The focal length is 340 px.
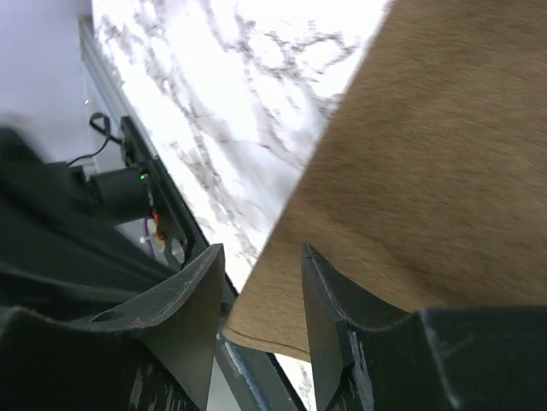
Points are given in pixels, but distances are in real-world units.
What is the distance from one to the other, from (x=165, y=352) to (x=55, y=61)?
1.977 feet

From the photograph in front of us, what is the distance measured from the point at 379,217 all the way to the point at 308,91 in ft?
0.23

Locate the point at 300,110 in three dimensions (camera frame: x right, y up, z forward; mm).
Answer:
(13, 51, 176)

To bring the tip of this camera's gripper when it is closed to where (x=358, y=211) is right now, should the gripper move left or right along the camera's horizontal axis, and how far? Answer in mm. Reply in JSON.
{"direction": "right", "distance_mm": 45}

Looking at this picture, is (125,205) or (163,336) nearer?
(163,336)

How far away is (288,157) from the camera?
194 millimetres

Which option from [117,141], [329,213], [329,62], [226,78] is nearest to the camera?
[329,62]

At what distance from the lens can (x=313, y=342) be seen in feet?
0.37

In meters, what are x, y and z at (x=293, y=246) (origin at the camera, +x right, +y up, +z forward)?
(0.010, -0.023, 0.198)

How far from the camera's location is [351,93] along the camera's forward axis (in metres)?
0.13

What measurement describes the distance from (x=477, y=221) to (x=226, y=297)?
0.25 m

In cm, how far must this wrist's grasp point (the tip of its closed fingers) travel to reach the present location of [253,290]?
9.7

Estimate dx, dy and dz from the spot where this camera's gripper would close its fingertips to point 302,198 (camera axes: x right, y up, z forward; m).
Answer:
(0.020, 0.025, 0.032)

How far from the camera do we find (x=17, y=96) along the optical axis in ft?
1.72

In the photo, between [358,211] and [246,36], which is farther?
[246,36]

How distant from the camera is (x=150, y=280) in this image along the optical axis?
147 mm

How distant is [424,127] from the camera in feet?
0.40

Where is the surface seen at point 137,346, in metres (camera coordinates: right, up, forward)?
(-0.023, -0.023, 0.056)

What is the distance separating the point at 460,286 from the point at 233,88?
172mm

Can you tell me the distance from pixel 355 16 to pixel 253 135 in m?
0.10

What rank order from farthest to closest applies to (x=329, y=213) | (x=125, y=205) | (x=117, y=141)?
(x=117, y=141), (x=125, y=205), (x=329, y=213)

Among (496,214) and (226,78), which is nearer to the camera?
(496,214)

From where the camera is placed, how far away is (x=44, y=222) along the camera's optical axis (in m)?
0.13

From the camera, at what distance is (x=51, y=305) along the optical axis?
0.488 feet

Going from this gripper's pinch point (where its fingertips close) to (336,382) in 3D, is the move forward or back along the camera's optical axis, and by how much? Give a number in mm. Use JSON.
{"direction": "back", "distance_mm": 78}

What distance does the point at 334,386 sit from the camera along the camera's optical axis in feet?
0.24
